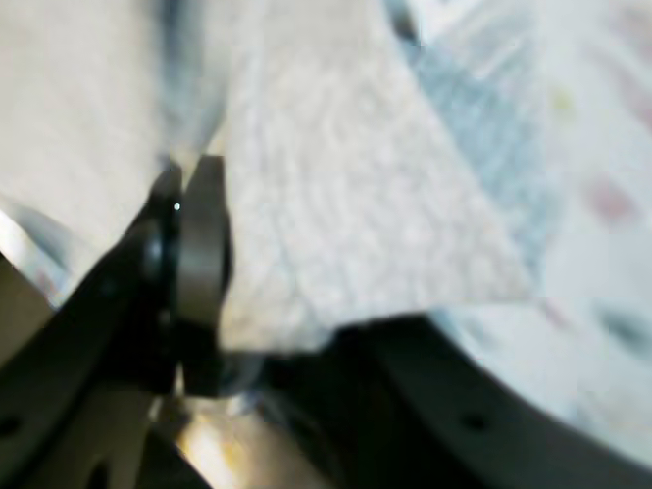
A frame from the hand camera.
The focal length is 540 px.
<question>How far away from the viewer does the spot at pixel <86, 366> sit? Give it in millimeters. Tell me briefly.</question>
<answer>The camera is separated from the spot at pixel <86, 366> by 63 mm.</answer>
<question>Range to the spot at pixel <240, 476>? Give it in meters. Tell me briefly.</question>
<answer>Relative to the camera, the spot at pixel <240, 476> sits at a depth of 0.229 m.</answer>
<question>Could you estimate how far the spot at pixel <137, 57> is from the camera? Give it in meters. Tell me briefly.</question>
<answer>Seen from the camera, the spot at pixel <137, 57> lies at a depth of 0.255 m.</answer>
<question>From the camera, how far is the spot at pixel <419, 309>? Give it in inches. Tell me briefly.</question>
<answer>From where the picture was taken, the spot at pixel <419, 309> is about 3.2 in away.</answer>
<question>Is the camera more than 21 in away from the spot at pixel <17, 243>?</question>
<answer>no</answer>
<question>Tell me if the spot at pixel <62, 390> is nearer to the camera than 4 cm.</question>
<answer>no</answer>
